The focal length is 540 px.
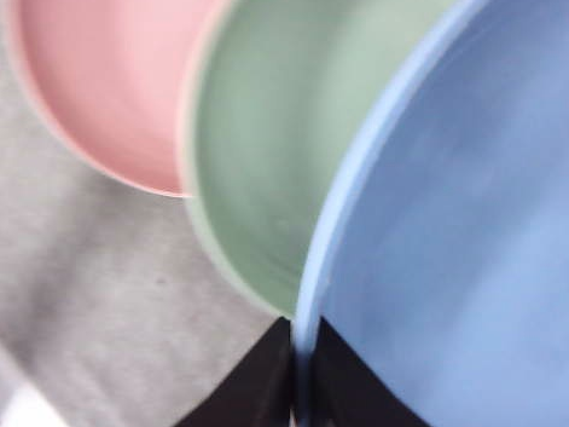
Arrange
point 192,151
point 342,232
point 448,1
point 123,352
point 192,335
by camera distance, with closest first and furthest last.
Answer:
point 342,232
point 192,151
point 448,1
point 192,335
point 123,352

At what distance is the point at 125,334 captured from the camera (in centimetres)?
44.0

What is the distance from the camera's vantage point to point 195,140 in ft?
0.733

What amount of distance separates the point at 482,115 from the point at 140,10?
26.3cm

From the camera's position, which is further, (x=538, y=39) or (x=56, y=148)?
(x=56, y=148)

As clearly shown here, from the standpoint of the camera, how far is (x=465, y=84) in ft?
0.400

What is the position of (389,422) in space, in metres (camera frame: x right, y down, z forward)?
(0.015, 0.030, 0.078)

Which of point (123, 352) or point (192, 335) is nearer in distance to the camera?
point (192, 335)

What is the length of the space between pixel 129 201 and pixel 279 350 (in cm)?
37.7

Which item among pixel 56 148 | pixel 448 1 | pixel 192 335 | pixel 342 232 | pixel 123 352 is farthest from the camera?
pixel 56 148

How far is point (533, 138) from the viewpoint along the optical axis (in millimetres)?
141

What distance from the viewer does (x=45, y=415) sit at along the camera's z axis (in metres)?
0.472

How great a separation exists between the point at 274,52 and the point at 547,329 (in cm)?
15.3

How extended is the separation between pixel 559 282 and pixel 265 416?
0.121 m

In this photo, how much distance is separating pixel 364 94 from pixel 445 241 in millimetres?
136

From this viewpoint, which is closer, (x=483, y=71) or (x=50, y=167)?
(x=483, y=71)

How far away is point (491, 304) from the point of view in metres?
0.157

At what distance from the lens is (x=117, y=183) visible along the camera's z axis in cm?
46.5

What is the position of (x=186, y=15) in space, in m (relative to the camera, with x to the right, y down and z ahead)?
(-0.060, -0.122, 0.335)

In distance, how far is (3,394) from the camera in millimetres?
502

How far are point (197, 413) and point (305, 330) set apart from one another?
0.082 feet

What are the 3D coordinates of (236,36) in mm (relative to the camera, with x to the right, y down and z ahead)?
(-20, -72, 221)

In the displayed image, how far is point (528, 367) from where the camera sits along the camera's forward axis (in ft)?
0.561
